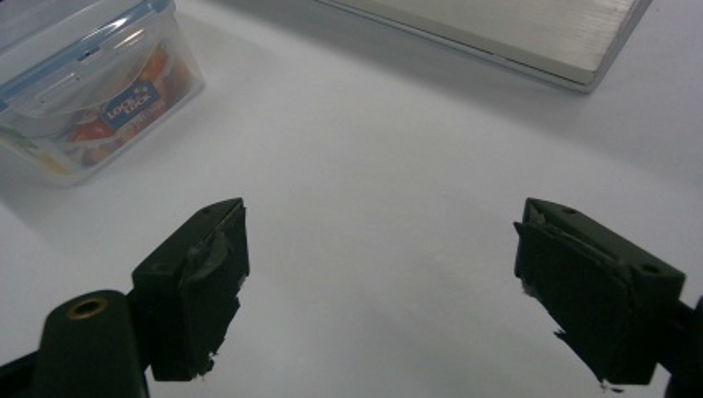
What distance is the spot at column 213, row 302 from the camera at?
Its depth is about 7.4 cm.

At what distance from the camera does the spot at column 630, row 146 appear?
I'd say 19.7 cm.

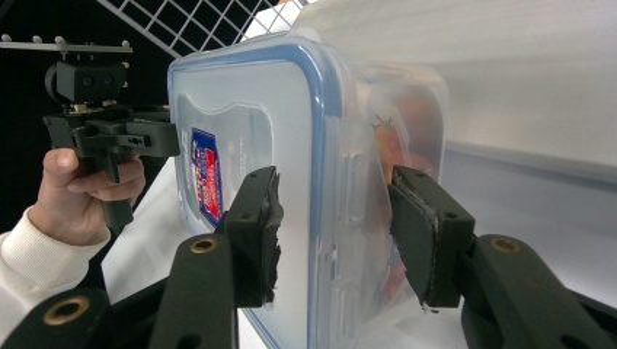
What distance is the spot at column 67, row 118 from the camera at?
Its depth is about 24.1 cm.

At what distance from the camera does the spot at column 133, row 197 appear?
I'd say 30.1 cm.

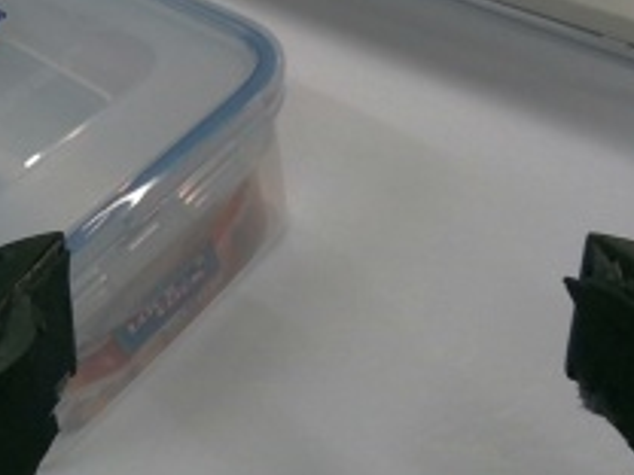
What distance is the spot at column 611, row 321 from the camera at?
Its depth is about 8.9 cm.

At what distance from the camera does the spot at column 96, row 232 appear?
I'd say 13.5 cm.

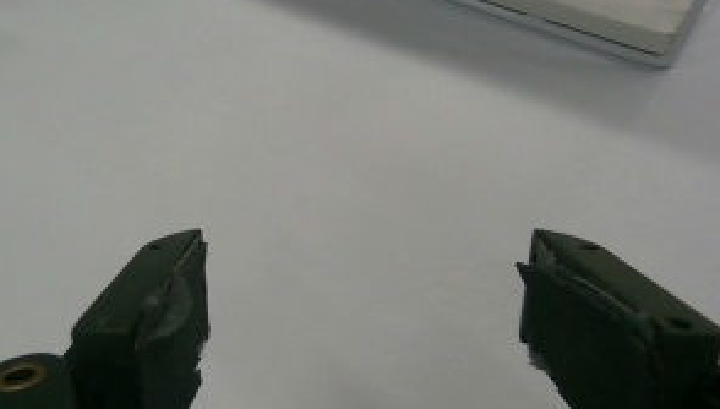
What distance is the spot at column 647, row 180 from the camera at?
Its depth is about 20.2 cm.

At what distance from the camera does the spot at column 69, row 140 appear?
I'd say 23.2 cm.

